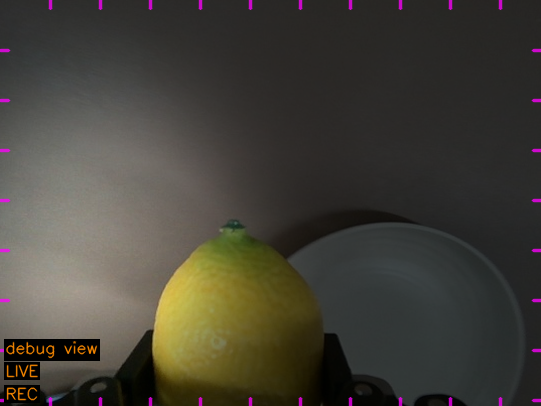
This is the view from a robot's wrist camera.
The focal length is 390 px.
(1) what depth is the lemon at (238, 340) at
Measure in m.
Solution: about 0.115 m
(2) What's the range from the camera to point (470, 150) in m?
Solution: about 0.263 m
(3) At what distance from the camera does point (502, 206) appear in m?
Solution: about 0.271 m
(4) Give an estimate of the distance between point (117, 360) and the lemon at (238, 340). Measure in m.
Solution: about 0.202 m
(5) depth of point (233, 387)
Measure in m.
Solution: about 0.113 m
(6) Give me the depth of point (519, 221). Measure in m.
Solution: about 0.274 m
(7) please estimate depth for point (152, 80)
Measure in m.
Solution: about 0.245 m
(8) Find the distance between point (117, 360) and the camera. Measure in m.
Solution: about 0.275 m
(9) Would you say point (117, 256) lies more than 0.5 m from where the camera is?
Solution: no
